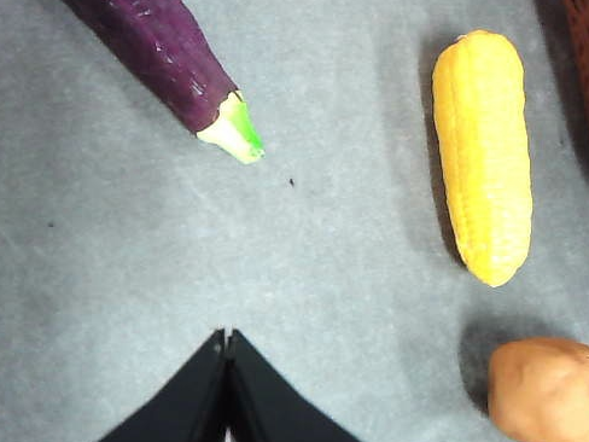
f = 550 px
* **the potato at 549,397 lateral side vs the fingertips:** right
* **the eggplant at 139,25 lateral side vs the fingertips:** left
* **Cam view up-or-down from the gripper axis for the potato at 549,397:** down
